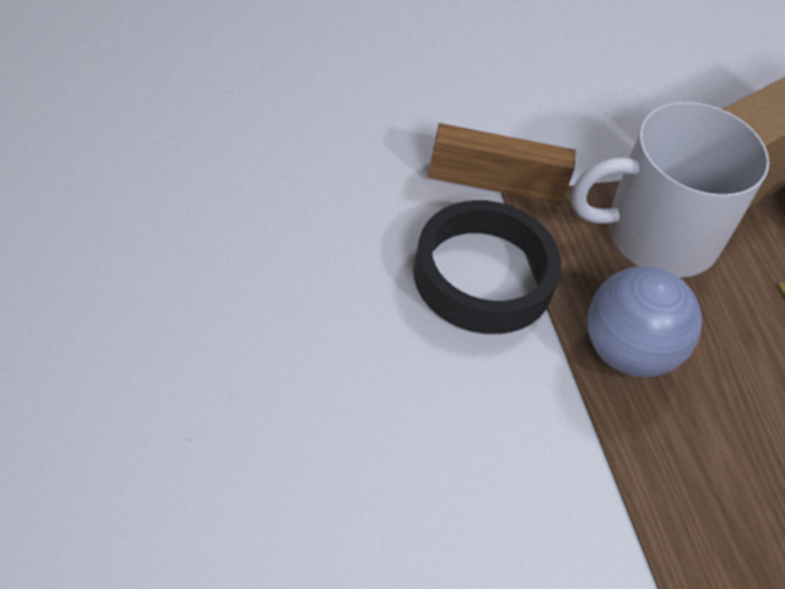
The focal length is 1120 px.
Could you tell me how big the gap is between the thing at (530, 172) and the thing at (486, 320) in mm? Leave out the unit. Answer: 32
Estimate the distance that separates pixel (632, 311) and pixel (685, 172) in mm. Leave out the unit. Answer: 178
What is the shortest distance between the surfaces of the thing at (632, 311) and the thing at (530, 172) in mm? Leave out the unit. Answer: 95
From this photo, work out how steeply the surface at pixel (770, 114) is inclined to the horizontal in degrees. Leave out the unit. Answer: 0
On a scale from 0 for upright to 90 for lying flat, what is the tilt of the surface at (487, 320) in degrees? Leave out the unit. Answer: 0
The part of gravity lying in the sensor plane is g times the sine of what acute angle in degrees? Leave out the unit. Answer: 38
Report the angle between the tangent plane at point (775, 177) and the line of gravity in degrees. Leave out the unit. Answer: 0
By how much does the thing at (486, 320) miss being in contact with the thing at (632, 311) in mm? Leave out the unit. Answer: 26
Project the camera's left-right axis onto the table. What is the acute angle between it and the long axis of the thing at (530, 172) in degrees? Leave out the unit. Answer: 9
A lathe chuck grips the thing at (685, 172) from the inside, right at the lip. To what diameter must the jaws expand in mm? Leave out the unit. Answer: 82
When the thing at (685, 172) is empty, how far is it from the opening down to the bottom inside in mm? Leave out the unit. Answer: 79
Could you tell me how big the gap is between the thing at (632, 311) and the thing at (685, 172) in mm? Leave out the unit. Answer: 39
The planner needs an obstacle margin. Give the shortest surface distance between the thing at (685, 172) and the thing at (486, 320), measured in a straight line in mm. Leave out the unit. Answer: 24
